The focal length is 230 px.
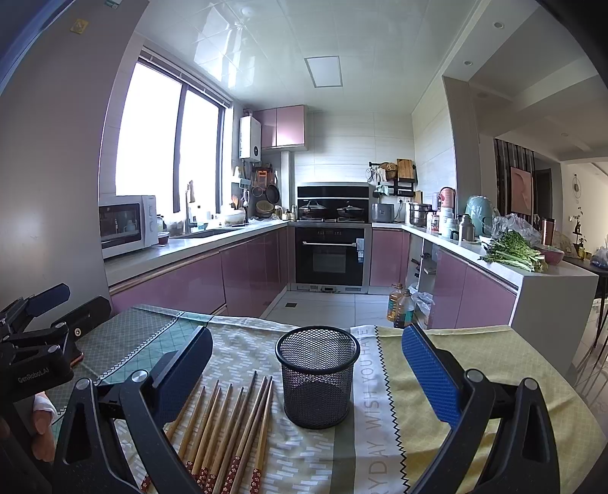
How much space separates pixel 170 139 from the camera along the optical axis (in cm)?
143.4

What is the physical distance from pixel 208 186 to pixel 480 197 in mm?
2402

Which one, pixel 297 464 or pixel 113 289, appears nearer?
pixel 297 464

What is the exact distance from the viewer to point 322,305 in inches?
88.04

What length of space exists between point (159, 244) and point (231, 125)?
1.771 meters

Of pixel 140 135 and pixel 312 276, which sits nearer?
pixel 140 135

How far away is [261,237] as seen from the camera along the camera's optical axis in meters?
1.816

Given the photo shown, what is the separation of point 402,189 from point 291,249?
5.043ft

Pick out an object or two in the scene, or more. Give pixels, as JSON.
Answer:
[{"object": "mesh cup", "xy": [317, 380]}]

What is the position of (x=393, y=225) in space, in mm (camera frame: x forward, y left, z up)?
(2272, -901, 392)

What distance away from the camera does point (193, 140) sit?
1.752m

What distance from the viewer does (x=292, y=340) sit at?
10.13 inches

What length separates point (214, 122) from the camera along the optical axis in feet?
6.586

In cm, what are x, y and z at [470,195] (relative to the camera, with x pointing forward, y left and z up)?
(145.1, -130.2, 54.0)

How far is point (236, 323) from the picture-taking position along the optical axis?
0.443 m

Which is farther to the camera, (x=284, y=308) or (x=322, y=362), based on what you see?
(x=284, y=308)

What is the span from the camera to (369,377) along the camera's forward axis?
298 millimetres

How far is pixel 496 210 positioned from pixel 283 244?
6.655ft
